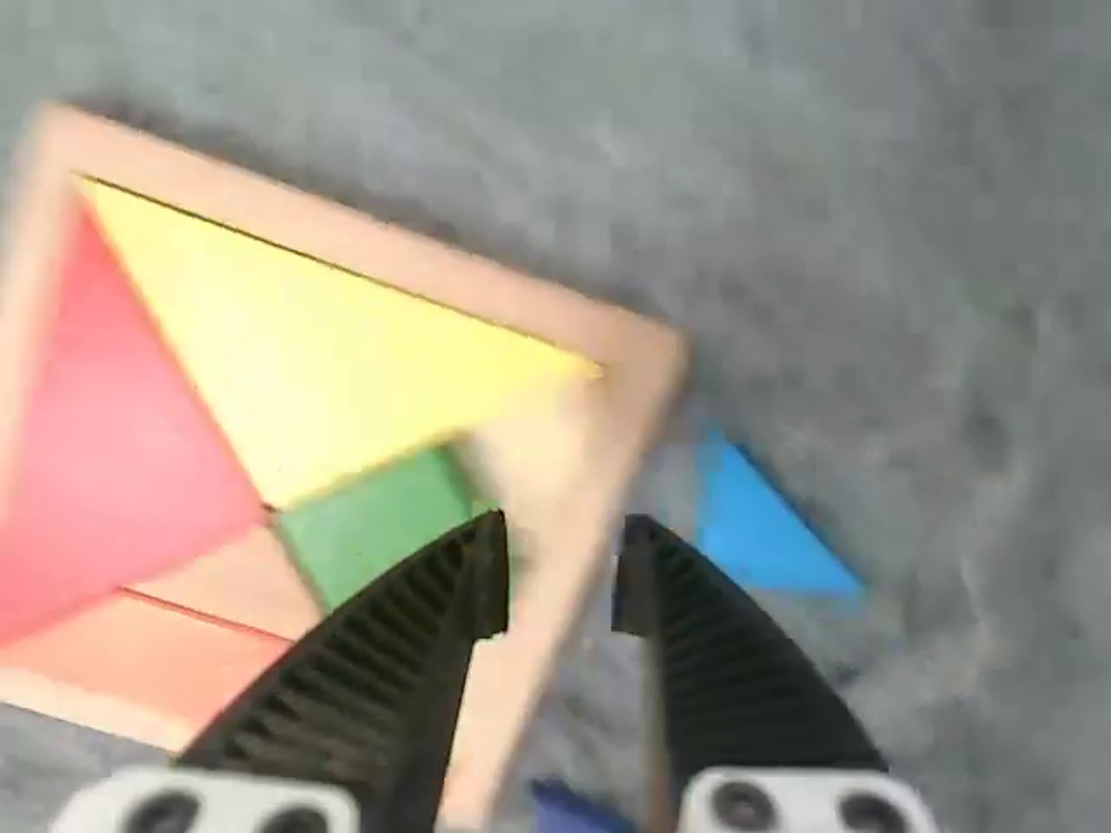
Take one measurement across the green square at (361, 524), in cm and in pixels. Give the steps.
Physical span ≈ 4.1 cm
Edge pixels: (297, 566), (459, 462)
Apparent span = √((459 − 297)² + (566 − 462)²) = 193 px
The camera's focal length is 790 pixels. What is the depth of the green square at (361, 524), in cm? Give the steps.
Distance = focal length × physical span ÷ apparent span = 790 × 4.1 ÷ 193 = 16.8 cm
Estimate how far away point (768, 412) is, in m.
0.16
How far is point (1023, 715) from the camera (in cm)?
18.0
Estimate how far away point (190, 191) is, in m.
0.15
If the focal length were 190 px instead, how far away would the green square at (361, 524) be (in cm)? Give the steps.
Distance = focal length × physical span ÷ apparent span = 190 × 4.1 ÷ 193 = 4.0 cm
